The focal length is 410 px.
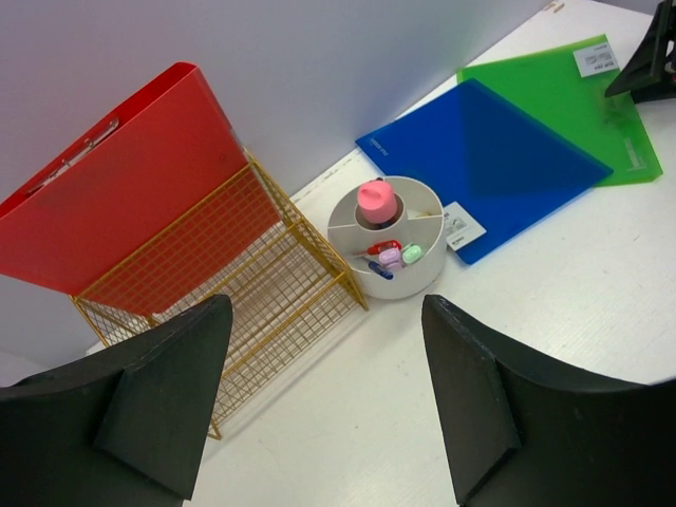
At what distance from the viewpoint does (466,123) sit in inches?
26.96

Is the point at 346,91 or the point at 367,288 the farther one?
the point at 346,91

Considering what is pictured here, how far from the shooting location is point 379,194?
457mm

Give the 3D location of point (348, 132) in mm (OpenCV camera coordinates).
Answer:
(12, -214, 701)

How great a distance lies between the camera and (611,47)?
2.255 ft

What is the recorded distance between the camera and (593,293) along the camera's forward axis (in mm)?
488

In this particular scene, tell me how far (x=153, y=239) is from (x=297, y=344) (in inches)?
9.00

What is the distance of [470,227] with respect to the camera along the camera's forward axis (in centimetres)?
57.0

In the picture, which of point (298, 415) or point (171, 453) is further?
point (298, 415)

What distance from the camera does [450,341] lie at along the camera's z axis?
0.365 feet

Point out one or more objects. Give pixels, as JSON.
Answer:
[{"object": "gold wire rack", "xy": [243, 285]}]

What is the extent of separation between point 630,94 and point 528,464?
2.449 ft

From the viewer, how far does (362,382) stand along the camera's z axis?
0.510 metres

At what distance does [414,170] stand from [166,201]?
387 millimetres

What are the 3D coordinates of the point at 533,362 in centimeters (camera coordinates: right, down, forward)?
(3.9, 2.1, 8.3)

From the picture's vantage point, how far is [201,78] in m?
0.351

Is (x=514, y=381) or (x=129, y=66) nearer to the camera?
(x=514, y=381)

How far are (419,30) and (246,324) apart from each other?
1.755ft
